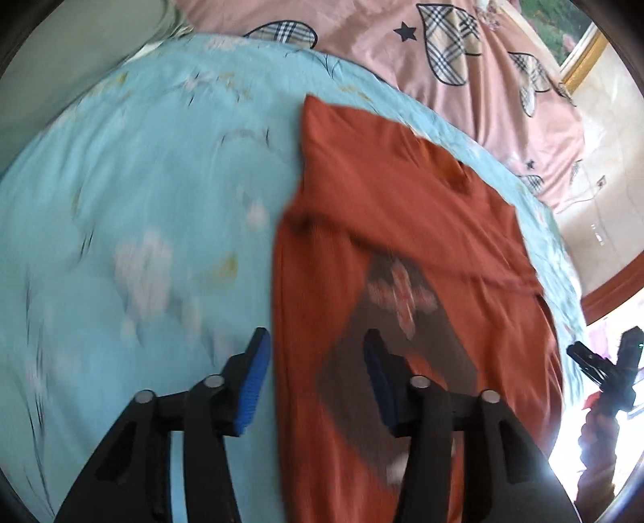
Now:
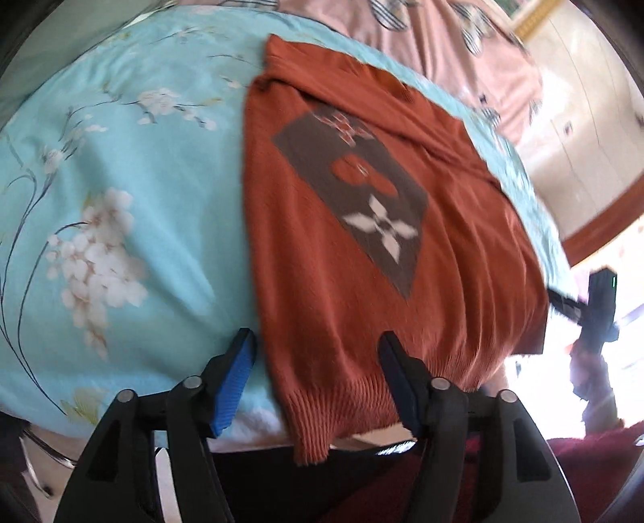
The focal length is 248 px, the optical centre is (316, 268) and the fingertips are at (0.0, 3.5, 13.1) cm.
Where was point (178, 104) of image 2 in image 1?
[172, 291]
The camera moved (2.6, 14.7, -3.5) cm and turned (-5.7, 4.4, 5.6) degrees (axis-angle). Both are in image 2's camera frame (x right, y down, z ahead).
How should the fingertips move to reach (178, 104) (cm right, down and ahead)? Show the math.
In image 1: (172, 291)
Lens distortion: too large to triangulate
Depth ≈ 14.8 cm
Right of the camera ≈ -11.4 cm
Down from the camera ≈ -13.6 cm
Offset = (right, down, depth) - fingertips = (-11.4, -13.6, 14.8) - (0.0, 3.5, 13.1) = (-11.4, -17.1, 1.7) cm
Would closing now pinch that exact spot? no
